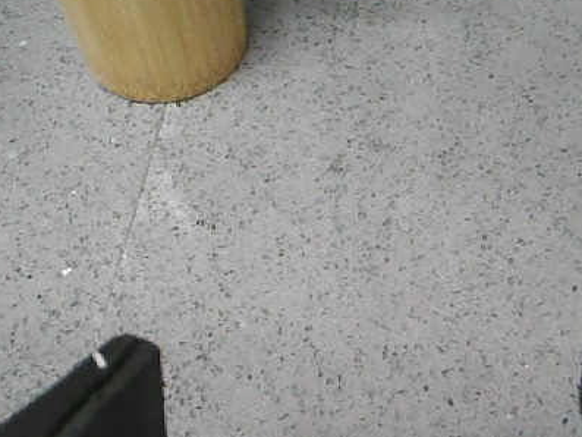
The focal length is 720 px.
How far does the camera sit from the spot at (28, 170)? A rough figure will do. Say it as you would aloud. thirty-three centimetres
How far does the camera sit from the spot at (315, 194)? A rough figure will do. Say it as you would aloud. thirty-two centimetres
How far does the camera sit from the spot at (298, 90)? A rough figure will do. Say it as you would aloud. thirty-five centimetres
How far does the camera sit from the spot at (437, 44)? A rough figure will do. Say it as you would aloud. thirty-six centimetres
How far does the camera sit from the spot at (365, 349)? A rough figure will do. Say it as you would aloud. twenty-eight centimetres
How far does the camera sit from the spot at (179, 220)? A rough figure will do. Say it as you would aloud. thirty-two centimetres
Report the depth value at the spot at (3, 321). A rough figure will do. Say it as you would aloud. thirty centimetres
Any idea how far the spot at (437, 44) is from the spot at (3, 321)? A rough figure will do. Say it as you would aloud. twenty-three centimetres
